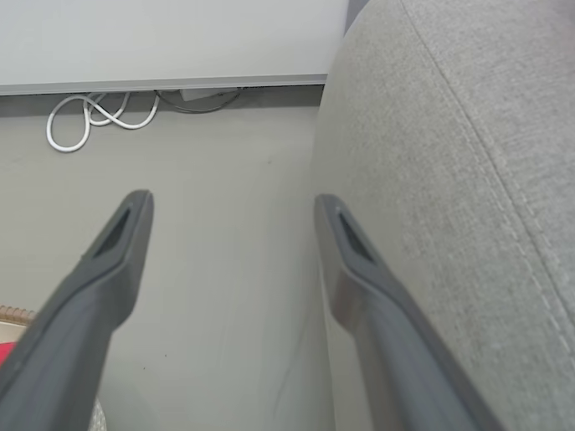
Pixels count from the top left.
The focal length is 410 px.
How far off is the spot at (x=444, y=306) from whoever took this picture in centimetres? Digits only.
16.8
How far off is the spot at (x=394, y=322) from whoever took this picture in centimetres? Digits only.
7.0
How far off is the spot at (x=517, y=87) from whoever took this picture in centimetres? Digits only.
19.3
How far off is the spot at (x=474, y=207) from whoever took this picture in centimetres? Digits only.
17.1
How far off is the spot at (x=435, y=90) from whoever took this picture in centimetres? Digits only.
21.8
